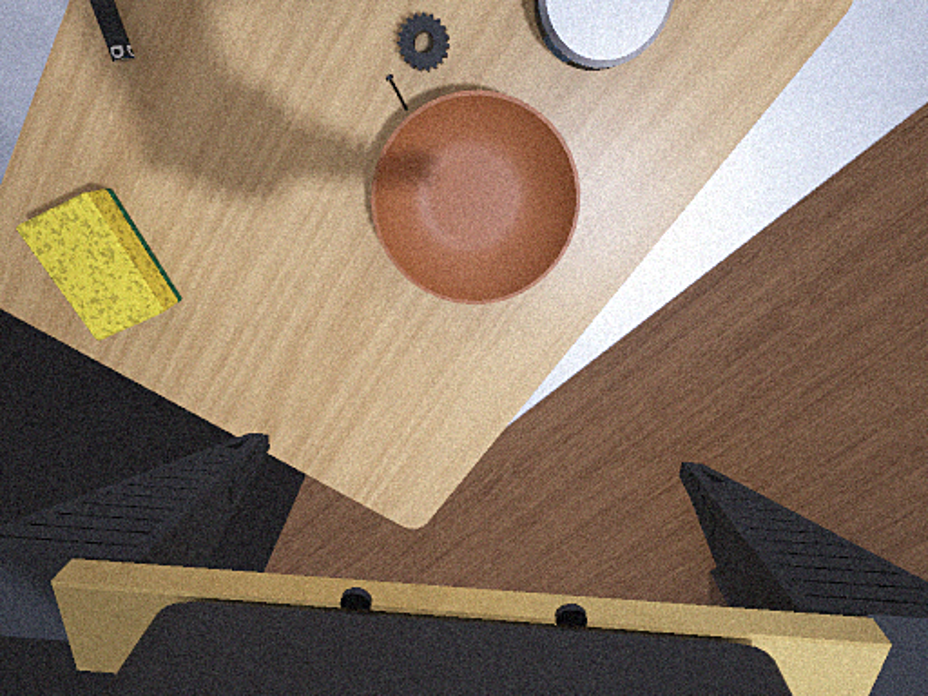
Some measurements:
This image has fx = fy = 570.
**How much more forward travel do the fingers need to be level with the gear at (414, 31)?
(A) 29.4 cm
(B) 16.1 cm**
A

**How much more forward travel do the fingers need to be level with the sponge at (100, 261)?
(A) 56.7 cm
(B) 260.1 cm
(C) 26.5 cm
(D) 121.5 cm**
C

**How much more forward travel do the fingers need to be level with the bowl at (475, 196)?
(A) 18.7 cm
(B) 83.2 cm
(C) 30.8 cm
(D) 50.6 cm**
C

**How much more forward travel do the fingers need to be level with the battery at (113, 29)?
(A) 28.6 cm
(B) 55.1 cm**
A

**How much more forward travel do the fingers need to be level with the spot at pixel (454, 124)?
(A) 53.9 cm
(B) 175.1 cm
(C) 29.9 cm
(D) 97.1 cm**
C

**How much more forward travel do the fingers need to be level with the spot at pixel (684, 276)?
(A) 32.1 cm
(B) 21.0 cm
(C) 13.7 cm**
A

